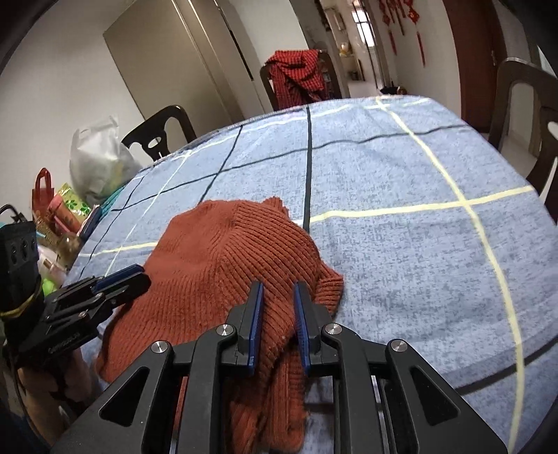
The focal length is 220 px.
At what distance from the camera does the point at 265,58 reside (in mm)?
1347

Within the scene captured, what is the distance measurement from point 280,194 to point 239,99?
99.2 centimetres

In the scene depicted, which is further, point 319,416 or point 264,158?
point 264,158

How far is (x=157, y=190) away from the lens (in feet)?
1.426

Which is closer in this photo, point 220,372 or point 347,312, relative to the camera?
point 220,372

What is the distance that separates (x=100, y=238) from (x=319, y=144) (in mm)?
530

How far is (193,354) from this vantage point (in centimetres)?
6.5

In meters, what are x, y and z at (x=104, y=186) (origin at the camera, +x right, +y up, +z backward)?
(-0.717, 0.202, -0.666)

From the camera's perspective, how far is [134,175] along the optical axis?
0.749 m

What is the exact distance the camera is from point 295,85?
0.913m

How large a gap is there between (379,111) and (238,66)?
1080mm

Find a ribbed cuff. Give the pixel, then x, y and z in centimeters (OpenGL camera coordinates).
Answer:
(330, 286), at (3.5, -3.4, -13.5)

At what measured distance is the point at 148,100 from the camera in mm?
933

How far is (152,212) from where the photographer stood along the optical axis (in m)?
0.358

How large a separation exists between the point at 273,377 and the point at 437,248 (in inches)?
5.75

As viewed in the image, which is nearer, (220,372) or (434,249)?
(220,372)

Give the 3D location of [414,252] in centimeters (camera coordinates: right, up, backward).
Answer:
(10.4, -1.3, -13.9)

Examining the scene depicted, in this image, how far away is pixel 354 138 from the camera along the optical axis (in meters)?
0.281
